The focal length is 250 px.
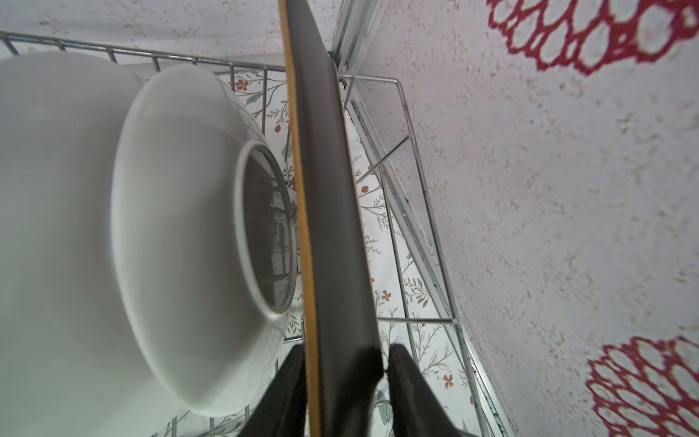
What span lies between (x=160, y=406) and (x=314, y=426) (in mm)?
129

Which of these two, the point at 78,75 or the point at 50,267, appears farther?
the point at 78,75

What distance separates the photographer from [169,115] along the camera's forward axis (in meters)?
0.106

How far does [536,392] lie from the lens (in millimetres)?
316

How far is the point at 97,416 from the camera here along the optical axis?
10.6cm

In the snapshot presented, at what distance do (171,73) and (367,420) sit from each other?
0.159 meters

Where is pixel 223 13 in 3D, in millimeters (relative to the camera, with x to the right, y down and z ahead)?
(-155, -237, 309)

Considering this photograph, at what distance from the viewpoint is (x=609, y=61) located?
0.588 ft

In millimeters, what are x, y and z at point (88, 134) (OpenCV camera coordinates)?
(-114, -35, 110)

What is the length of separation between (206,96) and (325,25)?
1.077ft

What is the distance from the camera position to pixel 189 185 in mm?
107

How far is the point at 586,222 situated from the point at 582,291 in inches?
2.59

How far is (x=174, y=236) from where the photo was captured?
0.322ft

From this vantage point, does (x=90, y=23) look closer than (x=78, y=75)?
No

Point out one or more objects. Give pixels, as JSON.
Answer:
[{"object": "square black plate", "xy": [326, 190]}]

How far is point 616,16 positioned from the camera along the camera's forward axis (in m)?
0.170

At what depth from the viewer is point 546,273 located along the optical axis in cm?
26.3

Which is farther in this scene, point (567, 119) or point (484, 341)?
point (484, 341)
